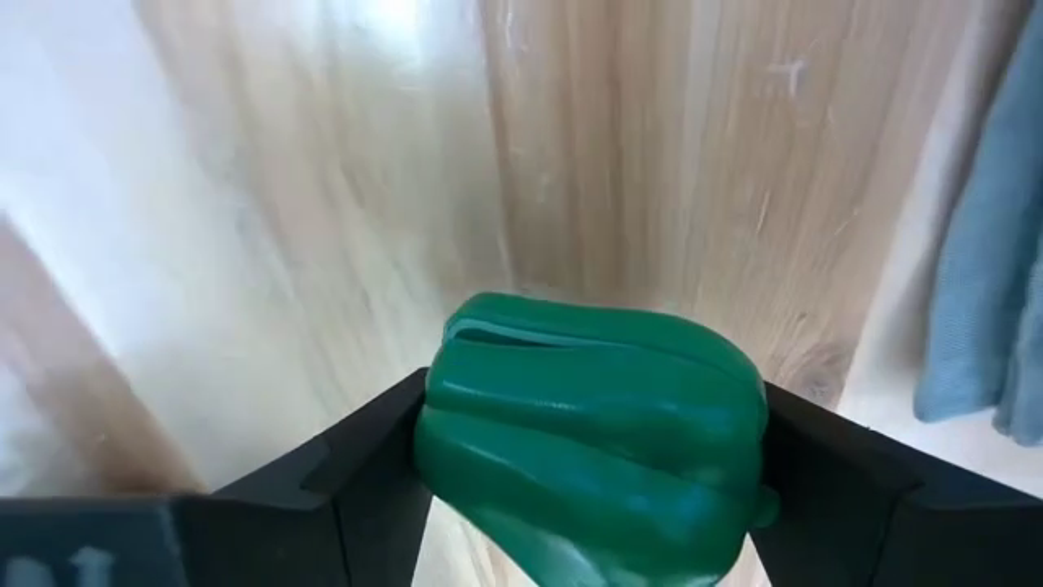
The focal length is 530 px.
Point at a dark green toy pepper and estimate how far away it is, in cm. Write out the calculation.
Position in the image: (595, 428)
Edges: (417, 427), (761, 469)
Apparent span = sqrt((761 - 417)**2 + (469 - 427)**2) = 347 px
Real span ~ 5.1 cm
Distance = focal length * real span / apparent span = 530 * 5.1 / 347 = 7.8 cm
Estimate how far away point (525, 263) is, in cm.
10.9
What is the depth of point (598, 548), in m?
0.072
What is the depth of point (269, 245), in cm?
10.6
